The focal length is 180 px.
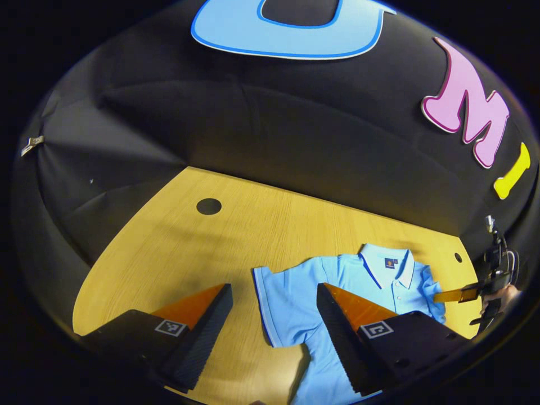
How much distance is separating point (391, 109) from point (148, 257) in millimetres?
483

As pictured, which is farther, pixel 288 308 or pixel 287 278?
pixel 287 278

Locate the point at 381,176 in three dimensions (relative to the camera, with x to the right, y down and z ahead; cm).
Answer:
(23.5, -6.3, 32.6)

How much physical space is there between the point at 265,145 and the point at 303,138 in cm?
7.6

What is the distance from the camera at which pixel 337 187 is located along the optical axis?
1.293 feet

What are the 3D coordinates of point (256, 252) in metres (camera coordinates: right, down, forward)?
(-0.025, 0.099, 0.304)

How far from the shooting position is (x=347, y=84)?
0.186 m

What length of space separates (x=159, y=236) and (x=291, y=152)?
30.8 centimetres

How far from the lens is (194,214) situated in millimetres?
343

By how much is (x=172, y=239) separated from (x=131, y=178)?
274 millimetres

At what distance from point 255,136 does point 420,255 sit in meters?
0.549

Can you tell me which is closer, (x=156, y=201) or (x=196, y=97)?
(x=196, y=97)

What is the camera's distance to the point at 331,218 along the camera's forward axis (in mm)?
416

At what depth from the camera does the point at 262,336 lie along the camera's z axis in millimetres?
177

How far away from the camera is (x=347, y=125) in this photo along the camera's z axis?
0.818ft

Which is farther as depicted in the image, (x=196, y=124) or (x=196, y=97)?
(x=196, y=124)

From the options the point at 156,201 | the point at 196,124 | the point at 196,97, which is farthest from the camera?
the point at 156,201

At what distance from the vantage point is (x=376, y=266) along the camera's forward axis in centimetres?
30.5

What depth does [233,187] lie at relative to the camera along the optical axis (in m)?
0.438

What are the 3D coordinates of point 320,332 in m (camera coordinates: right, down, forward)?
(0.071, 0.212, 0.187)

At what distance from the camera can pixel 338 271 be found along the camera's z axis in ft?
0.944

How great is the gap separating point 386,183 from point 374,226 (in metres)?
0.151

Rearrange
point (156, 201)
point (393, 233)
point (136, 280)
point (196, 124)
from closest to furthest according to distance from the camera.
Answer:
1. point (136, 280)
2. point (196, 124)
3. point (156, 201)
4. point (393, 233)
